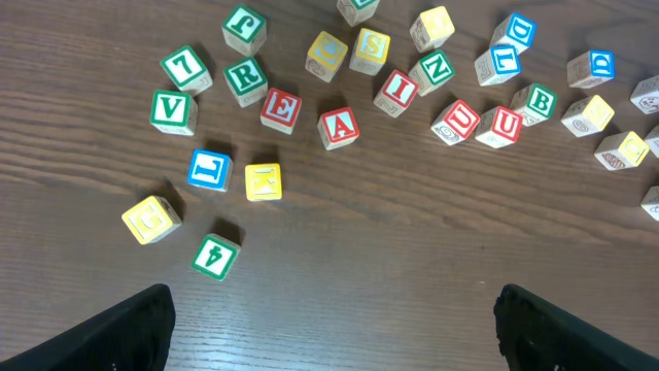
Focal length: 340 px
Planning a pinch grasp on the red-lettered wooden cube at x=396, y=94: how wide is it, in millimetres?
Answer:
Looks like 30 mm.
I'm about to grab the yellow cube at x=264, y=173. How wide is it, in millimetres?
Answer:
Best guess: 30 mm.
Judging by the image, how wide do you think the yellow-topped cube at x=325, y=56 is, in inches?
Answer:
1.2 in
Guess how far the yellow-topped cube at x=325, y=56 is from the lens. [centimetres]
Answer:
I'd say 31.3 cm.
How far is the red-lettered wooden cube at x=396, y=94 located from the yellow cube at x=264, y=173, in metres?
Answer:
It comes to 0.147 m.
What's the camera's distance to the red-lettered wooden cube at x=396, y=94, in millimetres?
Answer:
About 321 mm.
